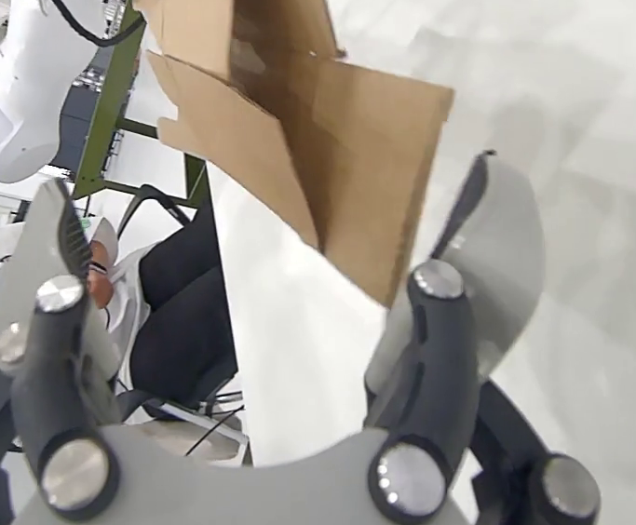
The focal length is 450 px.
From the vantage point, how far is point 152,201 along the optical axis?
1.12m

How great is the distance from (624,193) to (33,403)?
0.677ft

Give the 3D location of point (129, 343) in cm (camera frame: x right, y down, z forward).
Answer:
(-40.0, 17.0, 95.1)

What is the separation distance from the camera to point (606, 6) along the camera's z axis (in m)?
0.19

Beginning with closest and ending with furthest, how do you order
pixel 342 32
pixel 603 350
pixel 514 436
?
1. pixel 514 436
2. pixel 603 350
3. pixel 342 32

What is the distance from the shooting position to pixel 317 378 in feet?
1.20

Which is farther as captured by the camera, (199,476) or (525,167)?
(525,167)

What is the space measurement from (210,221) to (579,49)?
2.657 ft

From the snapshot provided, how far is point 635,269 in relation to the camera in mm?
178

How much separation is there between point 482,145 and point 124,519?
0.24 m

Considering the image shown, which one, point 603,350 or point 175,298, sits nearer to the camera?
point 603,350

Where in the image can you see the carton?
(349,133)

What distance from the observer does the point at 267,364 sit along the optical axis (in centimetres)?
44.1

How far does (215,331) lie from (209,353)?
0.05 m

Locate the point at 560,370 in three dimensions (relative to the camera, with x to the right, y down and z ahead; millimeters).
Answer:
(100, 44, 203)

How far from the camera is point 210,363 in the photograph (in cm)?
88.2

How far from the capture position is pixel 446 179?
266 millimetres

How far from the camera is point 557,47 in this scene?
0.677 feet
